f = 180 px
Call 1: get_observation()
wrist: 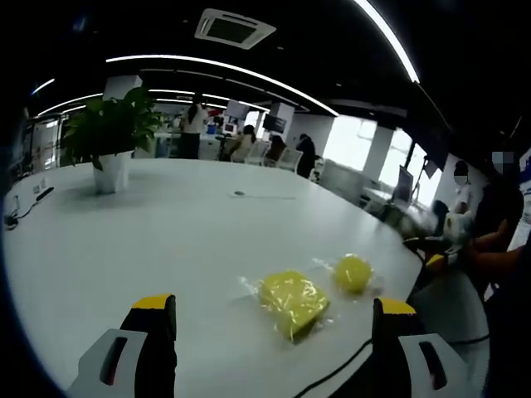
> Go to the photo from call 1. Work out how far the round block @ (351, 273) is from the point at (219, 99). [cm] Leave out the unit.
692.4
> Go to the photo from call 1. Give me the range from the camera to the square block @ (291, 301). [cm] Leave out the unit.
21.0
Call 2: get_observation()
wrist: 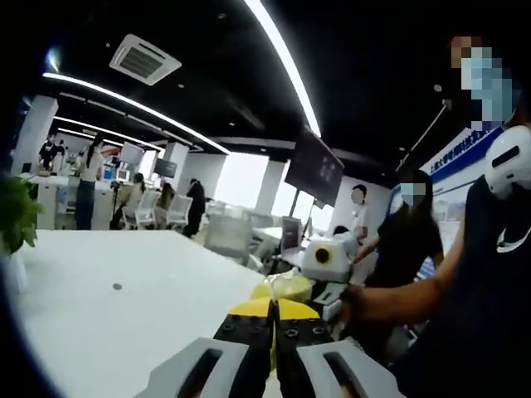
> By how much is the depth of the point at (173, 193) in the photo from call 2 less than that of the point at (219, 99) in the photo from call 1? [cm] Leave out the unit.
244.7
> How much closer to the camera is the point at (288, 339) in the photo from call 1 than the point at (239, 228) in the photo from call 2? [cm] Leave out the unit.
147.8
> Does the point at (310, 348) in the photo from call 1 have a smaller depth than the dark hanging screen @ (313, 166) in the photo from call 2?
yes
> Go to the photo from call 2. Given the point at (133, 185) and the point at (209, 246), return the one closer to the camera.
point at (209, 246)
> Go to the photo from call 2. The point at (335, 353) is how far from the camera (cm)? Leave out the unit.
4.8
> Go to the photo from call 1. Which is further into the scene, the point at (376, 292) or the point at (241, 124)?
point at (241, 124)
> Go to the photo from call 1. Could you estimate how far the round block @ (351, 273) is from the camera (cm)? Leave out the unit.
30.2
